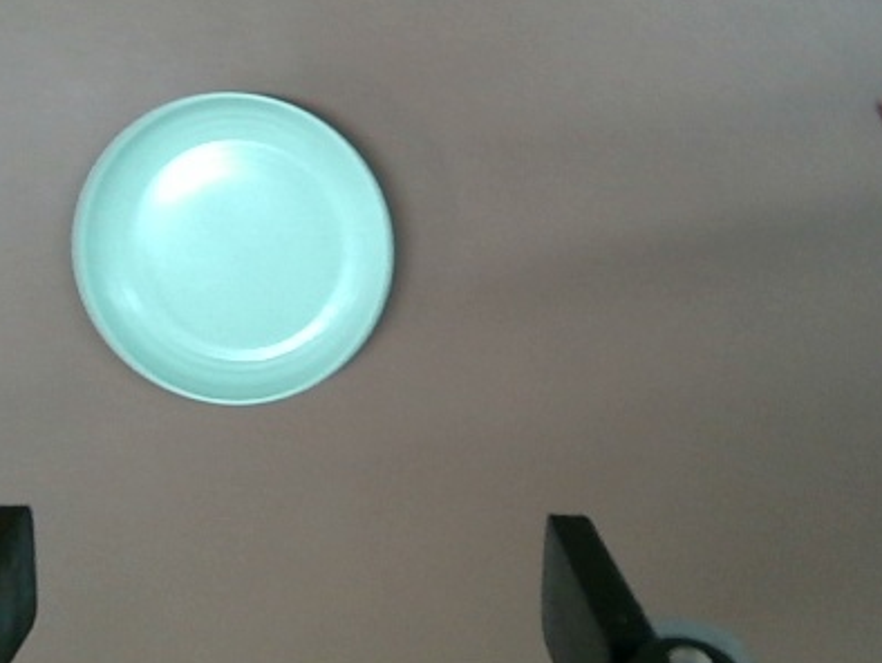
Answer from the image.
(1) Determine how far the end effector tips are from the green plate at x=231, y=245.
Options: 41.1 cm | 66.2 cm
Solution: 41.1 cm
